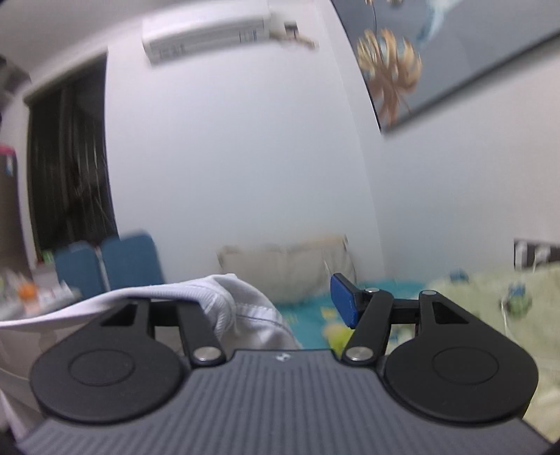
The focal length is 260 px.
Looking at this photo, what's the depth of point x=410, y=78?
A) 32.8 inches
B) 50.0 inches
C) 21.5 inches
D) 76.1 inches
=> A
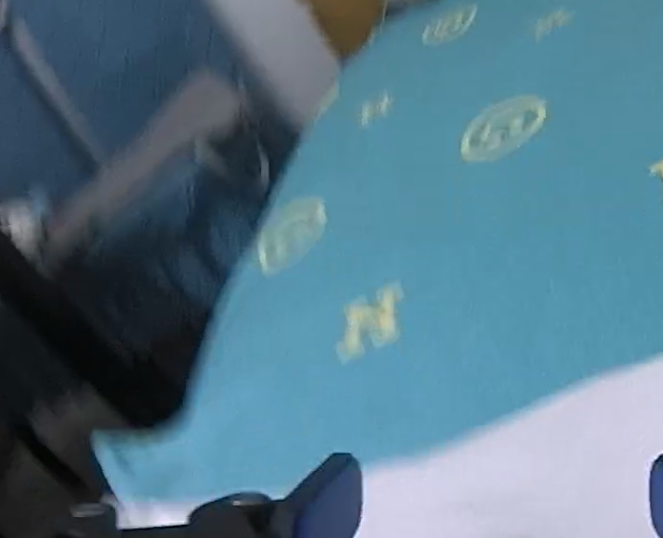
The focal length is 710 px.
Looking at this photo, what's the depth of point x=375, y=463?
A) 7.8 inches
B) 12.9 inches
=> B
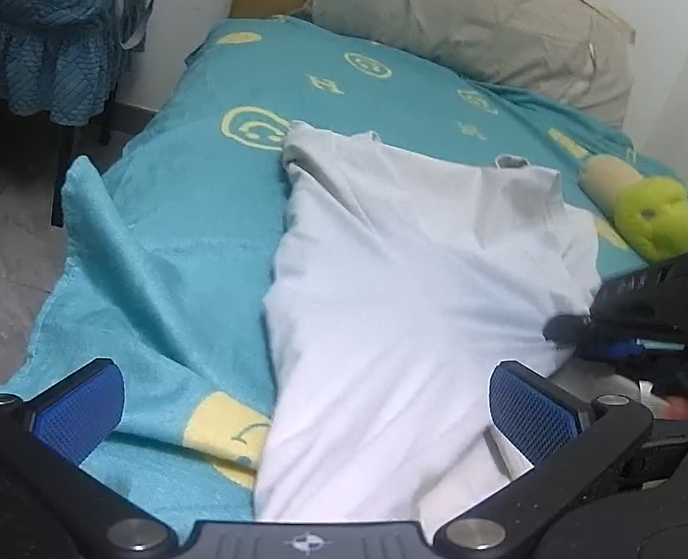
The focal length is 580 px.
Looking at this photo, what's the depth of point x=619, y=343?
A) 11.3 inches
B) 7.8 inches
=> A
